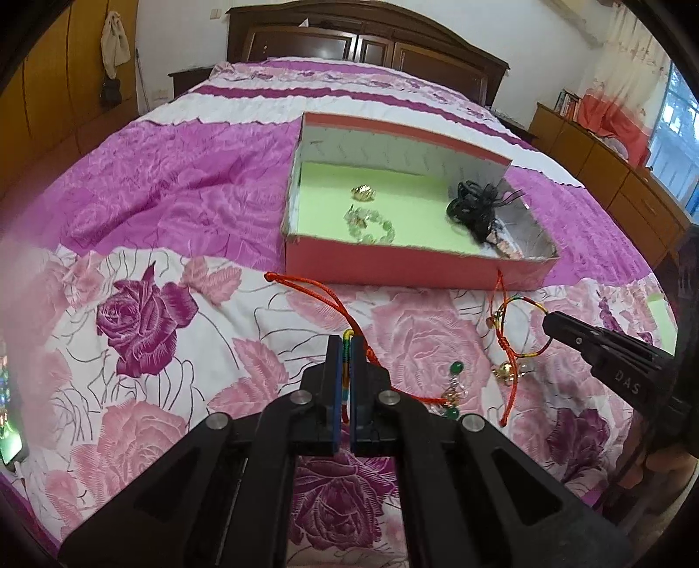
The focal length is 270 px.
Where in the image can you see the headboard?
[366,39]

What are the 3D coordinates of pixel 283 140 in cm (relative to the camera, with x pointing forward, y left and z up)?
(35.6, 9.2, 20.7)

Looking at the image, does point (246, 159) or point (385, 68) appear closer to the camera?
point (246, 159)

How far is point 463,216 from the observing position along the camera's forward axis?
0.286 meters

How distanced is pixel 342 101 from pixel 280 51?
1.245m

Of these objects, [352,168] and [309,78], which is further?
[309,78]

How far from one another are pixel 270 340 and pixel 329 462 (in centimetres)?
8.7

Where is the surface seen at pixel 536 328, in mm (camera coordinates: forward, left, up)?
(213, -189, -49)

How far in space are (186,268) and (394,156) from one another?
0.254 m

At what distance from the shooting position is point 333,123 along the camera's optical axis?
254mm

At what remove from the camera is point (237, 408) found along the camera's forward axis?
0.135 meters

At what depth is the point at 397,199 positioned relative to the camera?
307 mm

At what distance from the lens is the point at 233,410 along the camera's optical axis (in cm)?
13.4

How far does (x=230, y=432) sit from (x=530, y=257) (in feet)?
1.111

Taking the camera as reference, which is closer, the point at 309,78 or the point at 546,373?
the point at 546,373

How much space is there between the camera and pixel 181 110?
0.485 meters

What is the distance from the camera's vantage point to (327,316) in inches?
7.47

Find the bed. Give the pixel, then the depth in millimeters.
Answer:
(174, 182), 267 millimeters

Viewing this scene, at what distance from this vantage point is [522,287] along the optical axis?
0.782ft
